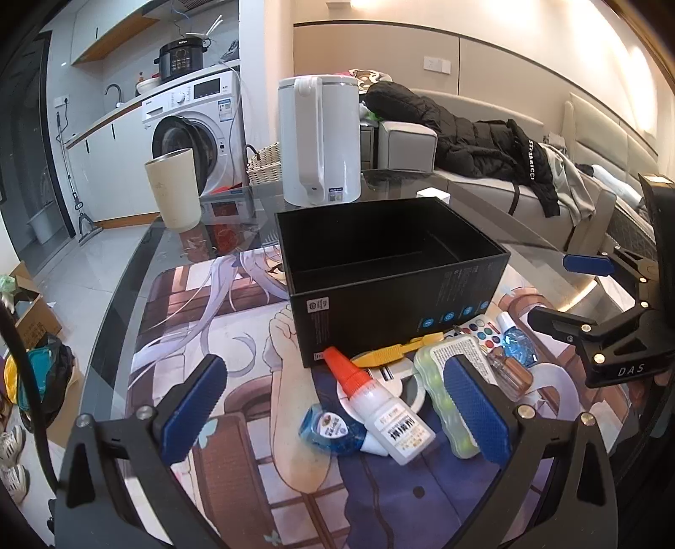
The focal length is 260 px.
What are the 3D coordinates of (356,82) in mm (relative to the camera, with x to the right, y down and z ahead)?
(32, -317, 325)

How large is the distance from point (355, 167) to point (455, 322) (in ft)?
1.05

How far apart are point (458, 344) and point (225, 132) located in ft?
4.16

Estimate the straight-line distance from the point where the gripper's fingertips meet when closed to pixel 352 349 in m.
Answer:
0.06

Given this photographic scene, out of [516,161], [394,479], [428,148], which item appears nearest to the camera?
[394,479]

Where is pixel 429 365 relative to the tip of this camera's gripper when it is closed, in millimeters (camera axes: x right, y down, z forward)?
(58, 18, 19)

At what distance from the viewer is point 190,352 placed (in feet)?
0.63

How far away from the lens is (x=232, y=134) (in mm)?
1006

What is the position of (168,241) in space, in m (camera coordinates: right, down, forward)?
(-0.270, -0.063, 0.351)

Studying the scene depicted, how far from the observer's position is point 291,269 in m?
0.27

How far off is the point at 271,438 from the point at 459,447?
0.12m

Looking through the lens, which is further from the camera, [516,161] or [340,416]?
[516,161]

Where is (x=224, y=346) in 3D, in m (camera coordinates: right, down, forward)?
(-0.095, 0.055, 0.199)

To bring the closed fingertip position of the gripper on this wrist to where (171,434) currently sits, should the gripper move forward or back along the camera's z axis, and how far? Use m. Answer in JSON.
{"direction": "back", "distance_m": 0.075}

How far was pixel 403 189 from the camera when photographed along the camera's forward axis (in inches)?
19.66

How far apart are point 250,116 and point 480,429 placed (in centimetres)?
127.9

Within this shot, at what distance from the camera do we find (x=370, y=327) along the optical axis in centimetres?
17.6

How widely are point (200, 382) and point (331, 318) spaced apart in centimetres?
9.2

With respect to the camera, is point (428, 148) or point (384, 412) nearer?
point (384, 412)

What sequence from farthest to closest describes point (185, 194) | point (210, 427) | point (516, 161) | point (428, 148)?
point (516, 161)
point (428, 148)
point (185, 194)
point (210, 427)

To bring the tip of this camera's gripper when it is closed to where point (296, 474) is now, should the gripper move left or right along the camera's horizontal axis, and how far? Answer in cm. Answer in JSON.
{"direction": "left", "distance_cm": 2.4}

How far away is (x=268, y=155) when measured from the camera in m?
1.03

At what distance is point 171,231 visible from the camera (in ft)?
1.21

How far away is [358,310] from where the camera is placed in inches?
6.35

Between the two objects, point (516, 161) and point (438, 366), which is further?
point (516, 161)

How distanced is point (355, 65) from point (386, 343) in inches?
64.90

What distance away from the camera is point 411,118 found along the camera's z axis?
92.6cm
